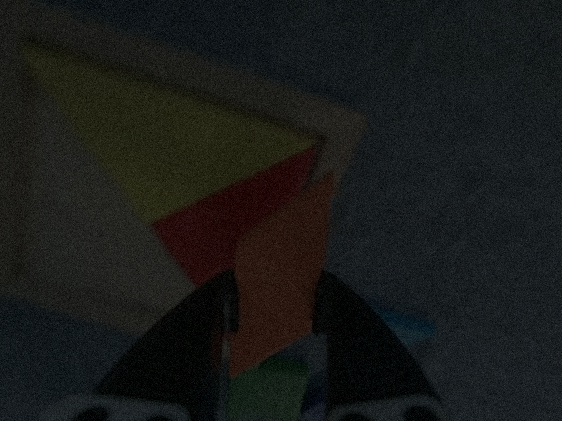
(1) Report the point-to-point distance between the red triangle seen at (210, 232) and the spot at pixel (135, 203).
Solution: 0.029 metres.
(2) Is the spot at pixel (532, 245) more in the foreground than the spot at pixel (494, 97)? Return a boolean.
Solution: False
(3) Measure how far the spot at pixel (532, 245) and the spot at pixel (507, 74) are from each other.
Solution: 0.068 metres.
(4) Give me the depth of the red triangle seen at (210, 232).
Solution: 0.147 metres.
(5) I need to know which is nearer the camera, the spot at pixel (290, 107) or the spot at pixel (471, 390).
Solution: The spot at pixel (290, 107).
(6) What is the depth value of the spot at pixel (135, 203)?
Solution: 0.143 metres.
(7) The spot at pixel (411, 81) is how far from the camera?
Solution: 0.132 metres.
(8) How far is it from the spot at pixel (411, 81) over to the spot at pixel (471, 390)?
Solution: 0.151 metres.
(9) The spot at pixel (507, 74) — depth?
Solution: 0.131 metres.
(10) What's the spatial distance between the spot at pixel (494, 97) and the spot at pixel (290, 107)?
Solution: 0.069 metres.
